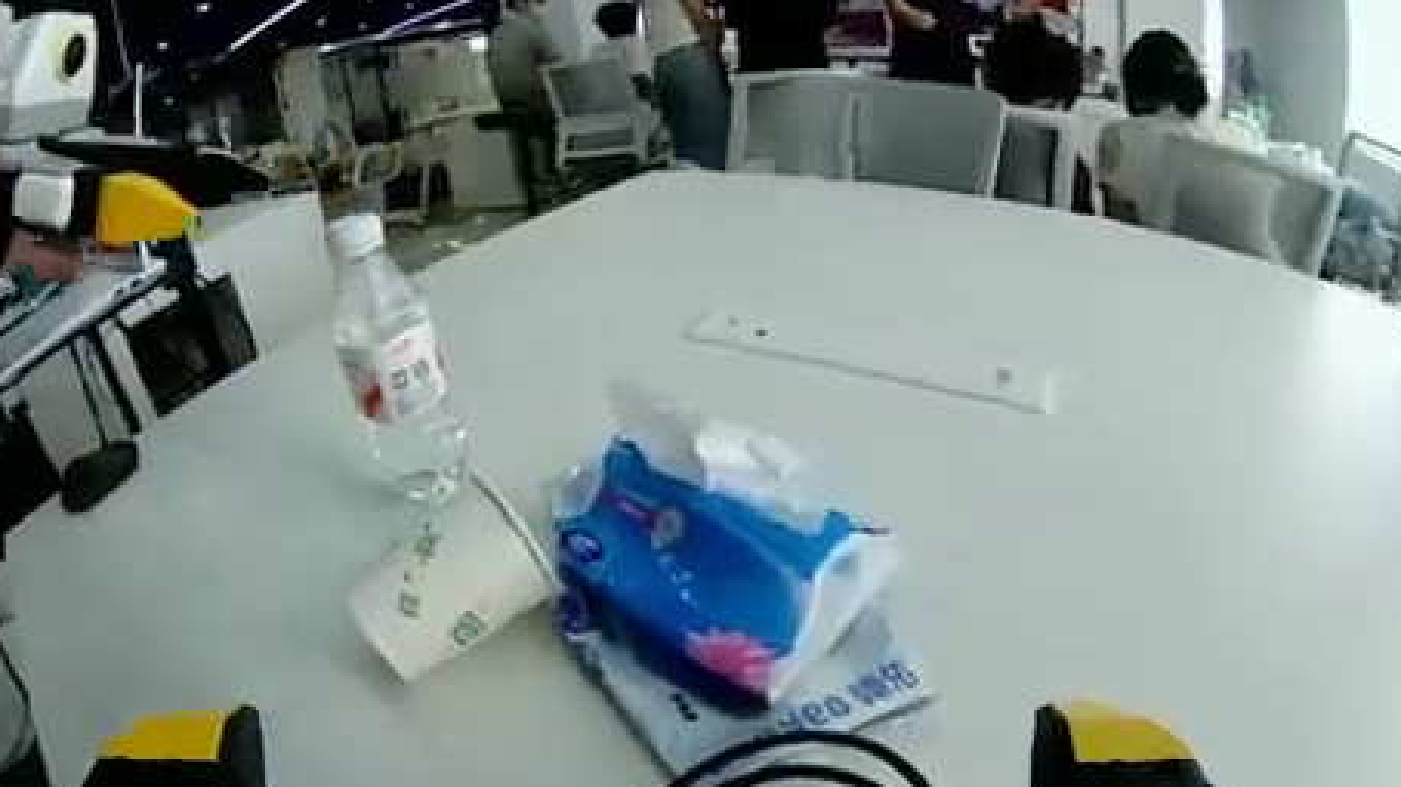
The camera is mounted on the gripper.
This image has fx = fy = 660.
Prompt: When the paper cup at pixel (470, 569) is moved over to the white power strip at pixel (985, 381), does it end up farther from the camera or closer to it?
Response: farther

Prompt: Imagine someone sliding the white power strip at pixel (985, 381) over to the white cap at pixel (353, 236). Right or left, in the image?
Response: left

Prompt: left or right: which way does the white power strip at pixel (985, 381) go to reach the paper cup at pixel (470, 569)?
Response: left

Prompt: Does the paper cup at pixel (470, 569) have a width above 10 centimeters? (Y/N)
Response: N

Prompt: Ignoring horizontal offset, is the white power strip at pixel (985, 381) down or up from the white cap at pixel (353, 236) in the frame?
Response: down

